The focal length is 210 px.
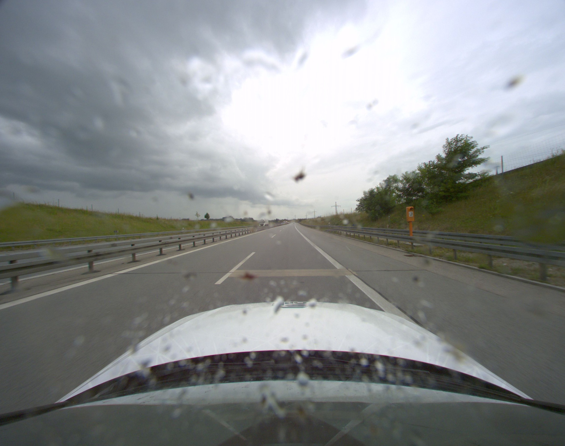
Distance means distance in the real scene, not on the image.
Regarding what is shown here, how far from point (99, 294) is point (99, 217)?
3624 cm

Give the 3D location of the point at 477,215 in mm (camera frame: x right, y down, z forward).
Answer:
(10933, -363, 12097)

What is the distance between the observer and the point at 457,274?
5.96 metres

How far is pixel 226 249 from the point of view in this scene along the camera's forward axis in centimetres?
1286

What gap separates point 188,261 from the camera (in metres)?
8.77

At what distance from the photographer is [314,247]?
521 inches

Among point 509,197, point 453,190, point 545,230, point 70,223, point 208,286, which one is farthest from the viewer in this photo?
point 70,223

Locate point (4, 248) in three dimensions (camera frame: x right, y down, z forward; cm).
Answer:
(-2161, 205, 1620)

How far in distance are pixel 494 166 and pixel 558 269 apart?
13977 mm

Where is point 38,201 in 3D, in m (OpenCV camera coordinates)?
(-31.89, -2.59, 27.14)

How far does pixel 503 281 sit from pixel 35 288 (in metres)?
11.7

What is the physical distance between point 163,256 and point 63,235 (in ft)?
68.1

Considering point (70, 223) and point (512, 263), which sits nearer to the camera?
point (512, 263)

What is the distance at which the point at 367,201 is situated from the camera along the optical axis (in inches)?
1133

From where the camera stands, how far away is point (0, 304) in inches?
162

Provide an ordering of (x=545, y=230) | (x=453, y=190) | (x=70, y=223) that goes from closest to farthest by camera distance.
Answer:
1. (x=545, y=230)
2. (x=453, y=190)
3. (x=70, y=223)

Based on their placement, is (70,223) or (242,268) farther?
(70,223)

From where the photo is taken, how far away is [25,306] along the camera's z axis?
401cm

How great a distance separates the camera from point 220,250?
40.2 ft

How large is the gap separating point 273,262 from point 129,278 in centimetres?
451

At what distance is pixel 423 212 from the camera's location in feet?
60.4

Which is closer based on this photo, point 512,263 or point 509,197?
point 512,263

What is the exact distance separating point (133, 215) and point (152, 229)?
269 inches
